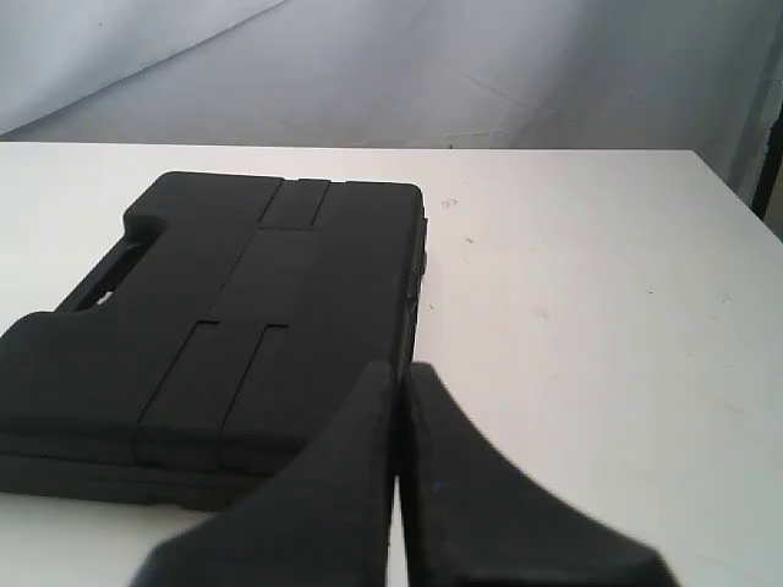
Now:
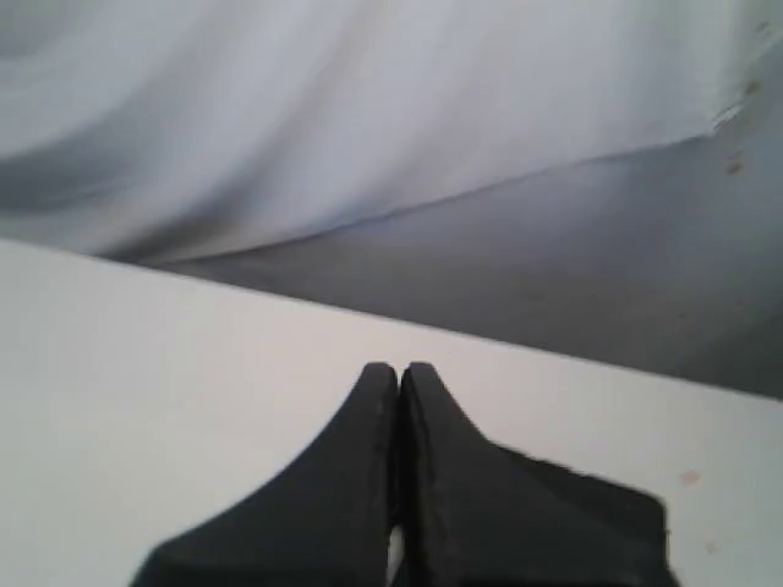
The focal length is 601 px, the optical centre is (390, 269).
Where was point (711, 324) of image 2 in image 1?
hidden
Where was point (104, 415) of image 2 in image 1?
out of view
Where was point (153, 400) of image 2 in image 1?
out of view
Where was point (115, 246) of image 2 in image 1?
out of view
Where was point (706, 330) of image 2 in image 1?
hidden
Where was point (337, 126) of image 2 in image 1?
out of view
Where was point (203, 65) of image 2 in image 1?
out of view
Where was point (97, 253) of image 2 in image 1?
out of view
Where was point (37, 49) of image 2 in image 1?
out of view
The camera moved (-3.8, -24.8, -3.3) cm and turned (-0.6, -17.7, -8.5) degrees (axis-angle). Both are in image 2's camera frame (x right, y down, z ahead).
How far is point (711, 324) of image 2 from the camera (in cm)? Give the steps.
Match in image 1: hidden, so can't triangulate
Depth: about 98.4 cm
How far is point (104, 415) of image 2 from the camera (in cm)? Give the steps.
Match in image 1: out of view, so can't triangulate
Depth: about 67.2 cm
